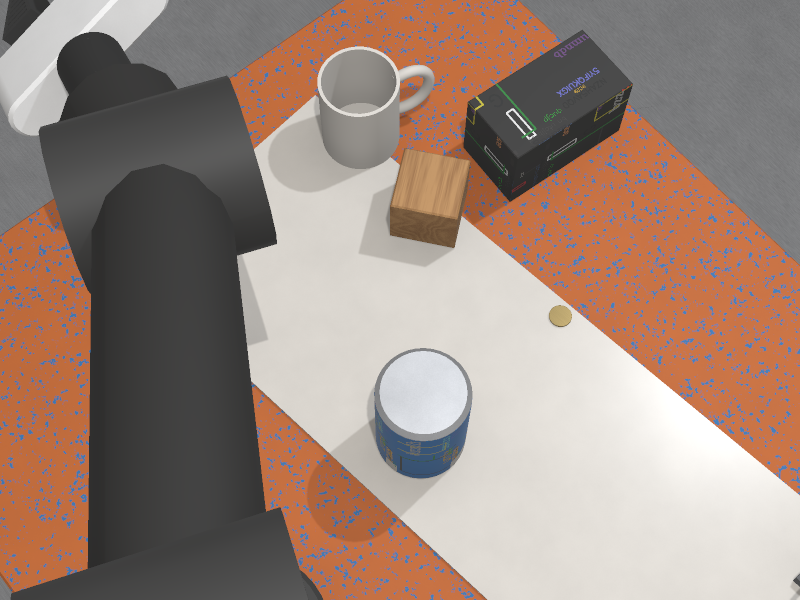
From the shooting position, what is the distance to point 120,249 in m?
0.635

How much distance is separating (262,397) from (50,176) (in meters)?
0.461

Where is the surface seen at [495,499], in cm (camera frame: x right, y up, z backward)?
(7.7, -16.2, -106.9)

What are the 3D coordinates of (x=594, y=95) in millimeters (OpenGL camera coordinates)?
(167, 175, -1132)

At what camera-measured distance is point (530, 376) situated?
43.74 inches

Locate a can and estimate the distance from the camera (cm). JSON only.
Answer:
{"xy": [422, 412], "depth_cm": 98.2}

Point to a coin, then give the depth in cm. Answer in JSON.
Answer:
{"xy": [560, 316], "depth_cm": 113.1}

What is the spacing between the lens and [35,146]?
2.012 metres

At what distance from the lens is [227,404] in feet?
1.862

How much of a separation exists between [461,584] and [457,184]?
331 mm

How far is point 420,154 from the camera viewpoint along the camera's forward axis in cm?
112.9

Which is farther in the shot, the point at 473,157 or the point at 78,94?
the point at 473,157

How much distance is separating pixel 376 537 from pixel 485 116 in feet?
1.196

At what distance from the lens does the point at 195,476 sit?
52.6 cm

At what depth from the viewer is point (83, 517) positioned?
1.063 m

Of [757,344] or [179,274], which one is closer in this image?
[179,274]

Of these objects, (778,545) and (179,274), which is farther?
(778,545)

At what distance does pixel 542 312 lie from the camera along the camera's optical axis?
1134mm

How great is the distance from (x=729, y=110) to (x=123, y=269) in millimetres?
1584
